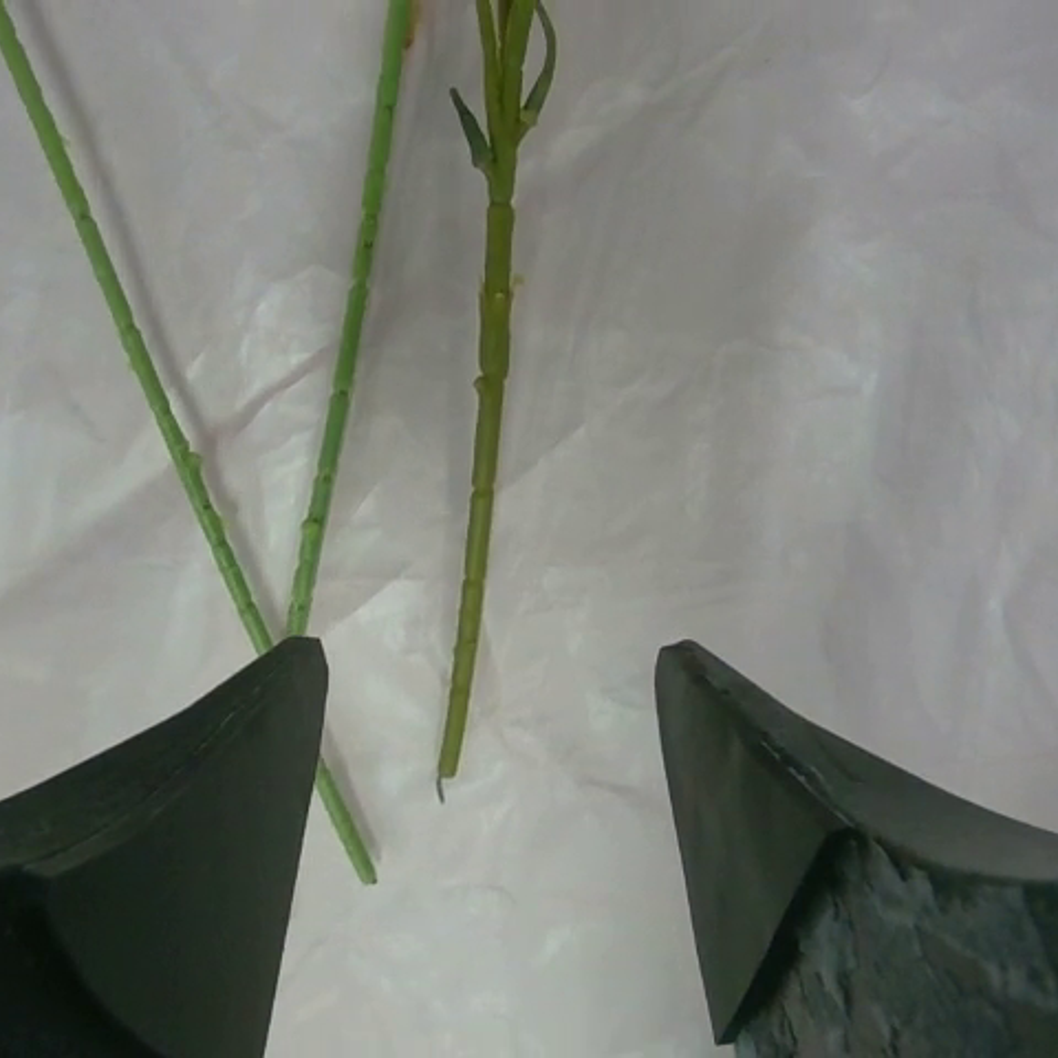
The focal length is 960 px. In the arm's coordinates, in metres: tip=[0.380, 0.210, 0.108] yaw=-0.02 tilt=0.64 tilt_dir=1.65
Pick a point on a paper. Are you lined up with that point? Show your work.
Paper: at (962, 428)
Where the gripper would land, going straight down: (523, 513)
Offset right in the picture ≈ 0.110 m
Offset up in the picture ≈ 0.023 m
Picture right, in the arm's axes = (cos(yaw), sin(yaw)) = (cos(-0.02), sin(-0.02)) = (1.000, -0.020)
Picture up, in the arm's axes = (-sin(yaw), cos(yaw)) = (0.020, 1.000)
Move = offset right × picture right + offset up × picture up = 0.110 × (1.000, -0.020) + 0.023 × (0.020, 1.000) = (0.110, 0.021) m
Goal = tip + move = (0.380, 0.210) + (0.110, 0.021) = (0.490, 0.231) m
Distance to move = √(0.110² + 0.021²) = 0.112 m
Lined up (within 0.02 m)? 0.112 ≥ 0.02, so no
